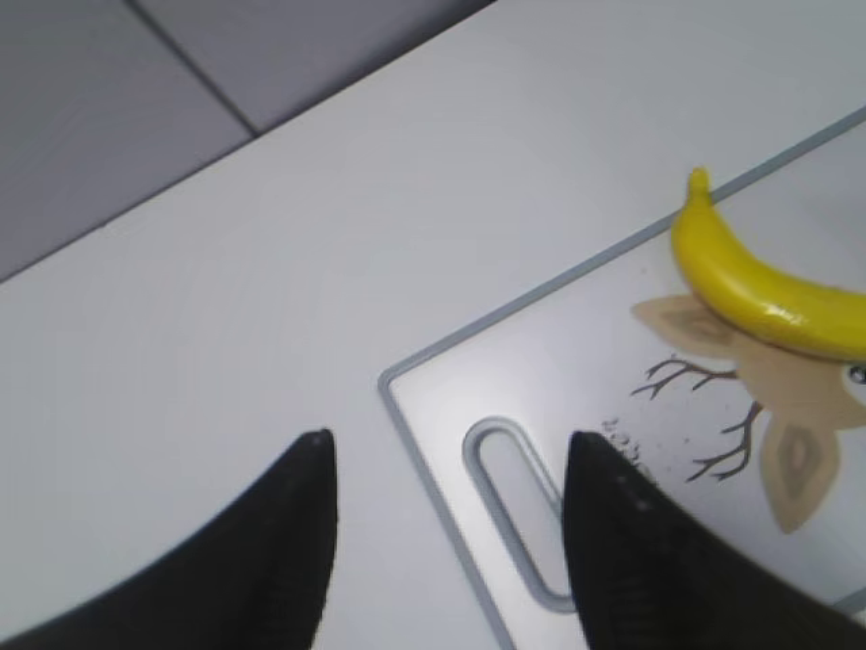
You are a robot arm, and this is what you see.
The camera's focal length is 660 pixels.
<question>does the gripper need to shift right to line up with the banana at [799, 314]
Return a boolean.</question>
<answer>true</answer>
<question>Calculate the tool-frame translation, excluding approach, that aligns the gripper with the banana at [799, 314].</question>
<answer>right 7.0 inches / down 2.0 inches</answer>
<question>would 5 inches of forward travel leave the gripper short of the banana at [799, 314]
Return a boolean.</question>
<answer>true</answer>
